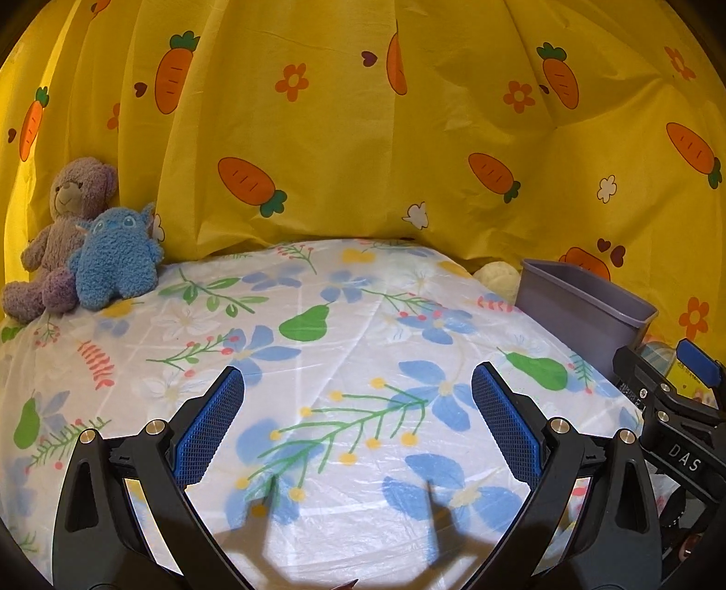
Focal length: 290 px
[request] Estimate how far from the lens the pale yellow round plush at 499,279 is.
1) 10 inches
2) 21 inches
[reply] 2
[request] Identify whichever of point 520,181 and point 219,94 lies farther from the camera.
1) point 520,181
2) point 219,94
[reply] 1
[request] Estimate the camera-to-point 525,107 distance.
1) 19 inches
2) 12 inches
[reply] 1
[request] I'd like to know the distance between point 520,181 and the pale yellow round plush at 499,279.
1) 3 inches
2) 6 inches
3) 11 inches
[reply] 3
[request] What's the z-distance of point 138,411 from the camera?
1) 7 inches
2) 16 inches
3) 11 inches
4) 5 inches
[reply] 1
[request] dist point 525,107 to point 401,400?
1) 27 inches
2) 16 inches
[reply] 1
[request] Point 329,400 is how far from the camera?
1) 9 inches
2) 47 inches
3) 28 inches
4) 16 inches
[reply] 1
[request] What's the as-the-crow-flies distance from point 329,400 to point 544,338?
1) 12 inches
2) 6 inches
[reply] 1
